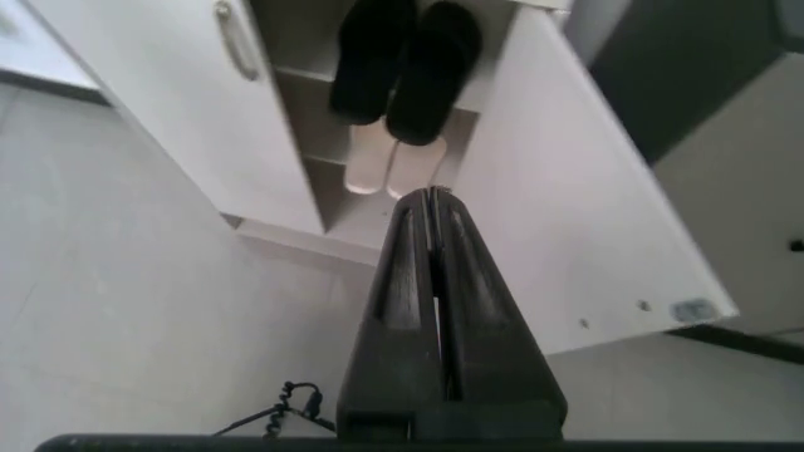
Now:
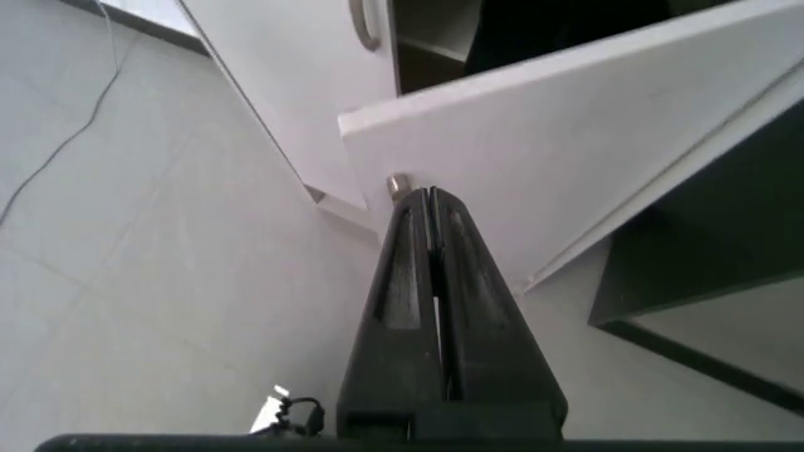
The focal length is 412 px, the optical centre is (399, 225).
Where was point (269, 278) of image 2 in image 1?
[198, 312]
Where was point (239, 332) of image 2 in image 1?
[174, 371]
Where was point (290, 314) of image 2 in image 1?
[225, 343]
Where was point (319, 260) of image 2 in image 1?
[247, 286]
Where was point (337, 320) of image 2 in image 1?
[272, 339]
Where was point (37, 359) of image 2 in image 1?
out of view
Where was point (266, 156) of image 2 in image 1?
[179, 195]
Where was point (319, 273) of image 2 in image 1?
[248, 298]
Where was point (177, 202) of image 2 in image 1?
[89, 255]
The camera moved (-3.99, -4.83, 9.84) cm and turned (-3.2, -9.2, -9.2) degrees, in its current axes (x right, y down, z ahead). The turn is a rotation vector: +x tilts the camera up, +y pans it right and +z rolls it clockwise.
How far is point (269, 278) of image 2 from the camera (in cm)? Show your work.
Same point in image 1: (198, 312)
Lens distortion: small
Corrected for the turn = (198, 312) rotated by (3.2, 9.2, 9.2) degrees = (267, 258)
Parallax in y = 258 - 278 = -20 px
Pixels from centre = 258 - 225 = 33 px
Depth = (focal length * move down - pixels from centre * move ahead) / parallax = (412 * (-4.83) - 33 * 9.84) / (-20) = (-1989.96 - 324.72) / (-20) = -2314.68 / (-20) = 115.7 cm
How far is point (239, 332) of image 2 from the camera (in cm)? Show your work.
Same point in image 1: (174, 371)
Lens distortion: small
Corrected for the turn = (174, 371) rotated by (3.2, 9.2, 9.2) degrees = (240, 307)
Parallax in y = 307 - 332 = -25 px
Pixels from centre = 307 - 225 = 82 px
Depth = (focal length * move down - pixels from centre * move ahead) / parallax = (412 * (-4.83) - 82 * 9.84) / (-25) = (-1989.96 - 806.88) / (-25) = -2796.84 / (-25) = 111.9 cm
